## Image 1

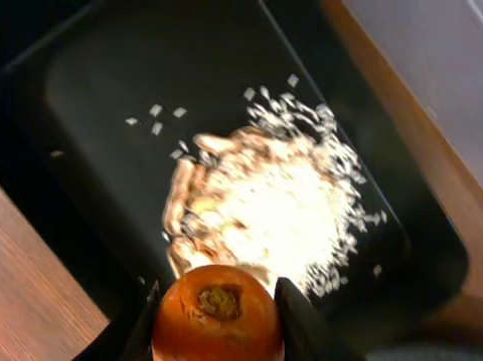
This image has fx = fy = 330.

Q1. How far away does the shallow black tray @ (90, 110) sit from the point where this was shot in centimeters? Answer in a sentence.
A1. The distance from the camera to the shallow black tray @ (90, 110) is 20.2cm.

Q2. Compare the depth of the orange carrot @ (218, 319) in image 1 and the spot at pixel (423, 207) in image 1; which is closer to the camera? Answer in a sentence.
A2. Between the orange carrot @ (218, 319) in image 1 and the spot at pixel (423, 207) in image 1, the lens is nearest to the orange carrot @ (218, 319) in image 1.

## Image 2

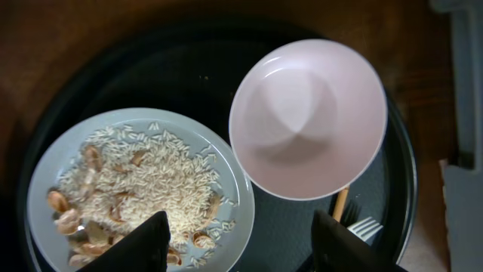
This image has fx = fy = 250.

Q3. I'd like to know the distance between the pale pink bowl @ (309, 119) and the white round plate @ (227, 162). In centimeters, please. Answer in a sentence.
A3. The pale pink bowl @ (309, 119) and the white round plate @ (227, 162) are 8.5cm apart.

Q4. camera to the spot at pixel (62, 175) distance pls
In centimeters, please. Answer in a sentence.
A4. The spot at pixel (62, 175) sits 21.0cm from the camera.

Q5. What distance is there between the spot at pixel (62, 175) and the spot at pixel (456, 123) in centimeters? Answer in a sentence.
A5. Measured in 3D, the distance from the spot at pixel (62, 175) to the spot at pixel (456, 123) is 37.9cm.

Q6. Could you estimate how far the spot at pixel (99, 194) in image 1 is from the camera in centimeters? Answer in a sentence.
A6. The spot at pixel (99, 194) in image 1 lies at roughly 20.7cm from the camera.

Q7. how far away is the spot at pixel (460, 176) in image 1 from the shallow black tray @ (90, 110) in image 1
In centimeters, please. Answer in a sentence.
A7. The straight-line distance between the shallow black tray @ (90, 110) in image 1 and the spot at pixel (460, 176) in image 1 is 25.5cm.

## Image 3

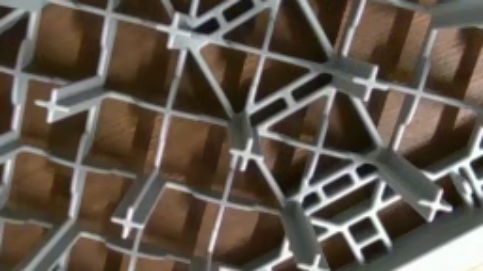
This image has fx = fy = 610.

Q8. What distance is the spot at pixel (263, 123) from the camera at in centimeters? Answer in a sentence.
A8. The camera sees the spot at pixel (263, 123) at a depth of 31.3cm.

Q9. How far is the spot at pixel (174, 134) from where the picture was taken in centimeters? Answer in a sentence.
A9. From the lens, the spot at pixel (174, 134) is about 32.6cm away.

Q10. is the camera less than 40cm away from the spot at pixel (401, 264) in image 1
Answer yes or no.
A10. Yes

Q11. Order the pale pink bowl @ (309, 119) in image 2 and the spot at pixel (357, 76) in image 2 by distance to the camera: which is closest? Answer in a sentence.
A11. Comparing how far the pale pink bowl @ (309, 119) in image 2 and the spot at pixel (357, 76) in image 2 are from the camera, the nearer is the spot at pixel (357, 76) in image 2.

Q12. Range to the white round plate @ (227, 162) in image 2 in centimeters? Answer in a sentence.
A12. The white round plate @ (227, 162) in image 2 has a depth from the camera of 22.5cm.

